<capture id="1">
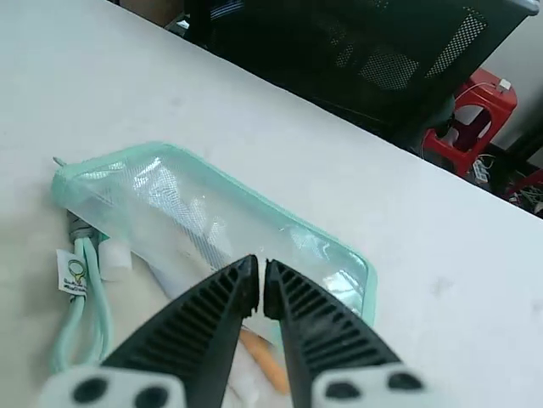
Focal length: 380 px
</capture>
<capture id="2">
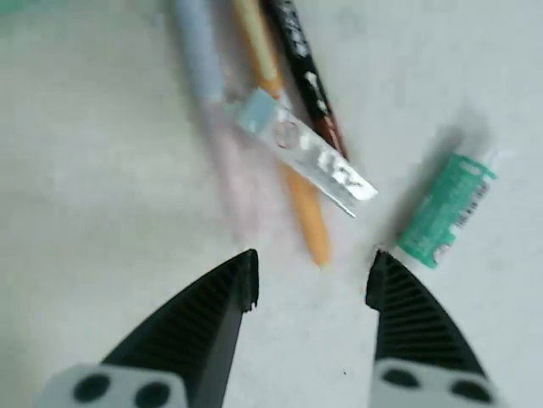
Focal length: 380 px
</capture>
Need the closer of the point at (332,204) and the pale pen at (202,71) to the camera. The nearer to the camera, of the point at (332,204) and the pale pen at (202,71), is the pale pen at (202,71).
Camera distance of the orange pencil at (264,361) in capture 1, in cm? The orange pencil at (264,361) in capture 1 lies at roughly 24.9 cm from the camera.
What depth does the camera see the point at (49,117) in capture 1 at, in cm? The point at (49,117) in capture 1 is at a depth of 32.1 cm.
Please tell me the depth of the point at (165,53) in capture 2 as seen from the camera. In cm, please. The camera sees the point at (165,53) in capture 2 at a depth of 15.1 cm.
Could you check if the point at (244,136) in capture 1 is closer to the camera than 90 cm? Yes
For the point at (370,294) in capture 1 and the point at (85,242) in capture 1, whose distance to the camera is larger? In terms of distance to the camera, between the point at (370,294) in capture 1 and the point at (85,242) in capture 1 the larger belongs to the point at (370,294) in capture 1.
